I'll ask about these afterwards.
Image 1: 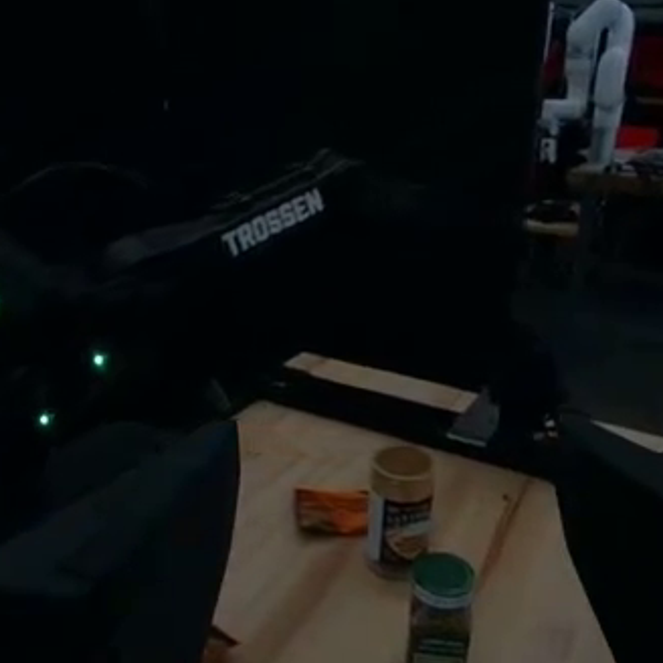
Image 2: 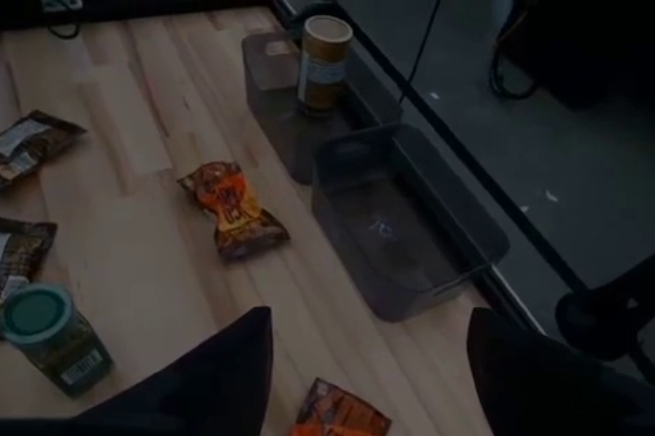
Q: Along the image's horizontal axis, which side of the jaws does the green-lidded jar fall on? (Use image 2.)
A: left
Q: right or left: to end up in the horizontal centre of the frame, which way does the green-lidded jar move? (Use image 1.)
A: left
